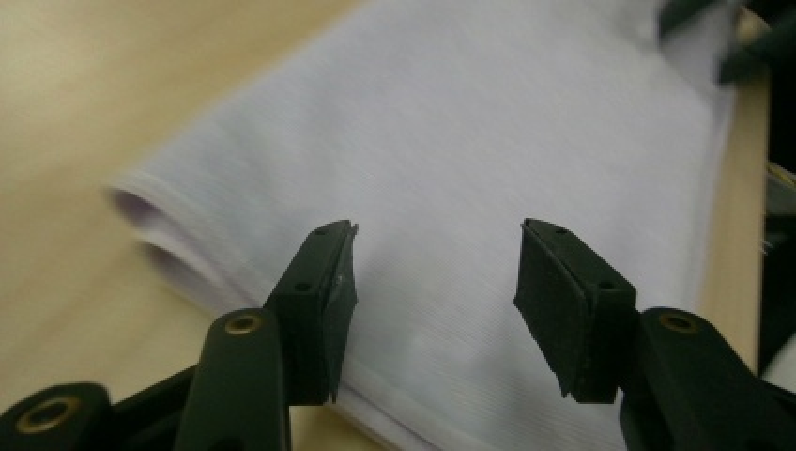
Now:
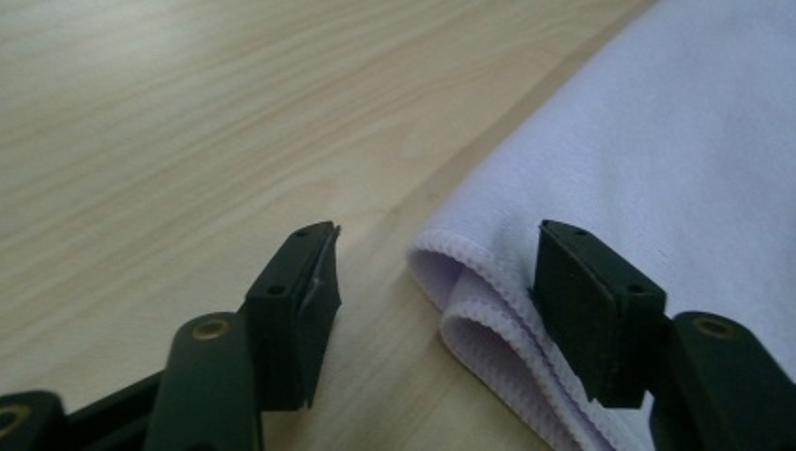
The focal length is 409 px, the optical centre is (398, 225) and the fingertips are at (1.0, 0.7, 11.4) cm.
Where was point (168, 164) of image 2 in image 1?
out of view
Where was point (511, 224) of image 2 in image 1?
[227, 179]
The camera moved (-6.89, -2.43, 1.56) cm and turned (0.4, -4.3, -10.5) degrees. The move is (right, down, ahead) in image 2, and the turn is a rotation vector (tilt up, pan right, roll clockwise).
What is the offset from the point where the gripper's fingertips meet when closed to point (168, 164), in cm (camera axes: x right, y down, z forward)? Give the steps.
In image 1: out of view, so can't triangulate
Depth ≈ 12.1 cm
Right of the camera = (x - centre x) * depth / focal length = (168 - 398) * 12.1 / 409 = -6.8 cm
Down from the camera = (y - centre y) * depth / focal length = (164 - 225) * 12.1 / 409 = -1.8 cm
Offset = (right, down, depth) - fingertips = (-6.8, -1.8, 12.1) - (1.0, 0.7, 11.4) = (-7.8, -2.5, 0.7) cm
Between the fingers? no
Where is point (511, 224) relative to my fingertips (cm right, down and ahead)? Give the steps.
In image 1: (227, 179)
Lens distortion: small
With the camera's turn undone = (227, 179) rotated by (-0.4, 4.3, 10.5) degrees = (273, 156)
Disparity in x = 273 - 511 = -238 px
Pixels from centre = 273 - 398 = -125 px
Depth = (focal length * move right - pixels from centre * move ahead) / disparity = (409 * (-6.89) - (-125) * 1.56) / (-238) = (-2818.01 - (-195)) / (-238) = -2623.01 / (-238) = 11.0 cm
Right of the camera = (x - centre x) * depth / focal length = (511 - 398) * 11.0 / 409 = 3.0 cm
Down from the camera = (y - centre y) * depth / focal length = (224 - 225) * 11.0 / 409 = 0.0 cm
Offset = (right, down, depth) - fingertips = (3.0, 0.0, 11.0) - (1.0, 0.7, 11.4) = (2.0, -0.7, -0.4) cm
Between the fingers? maybe
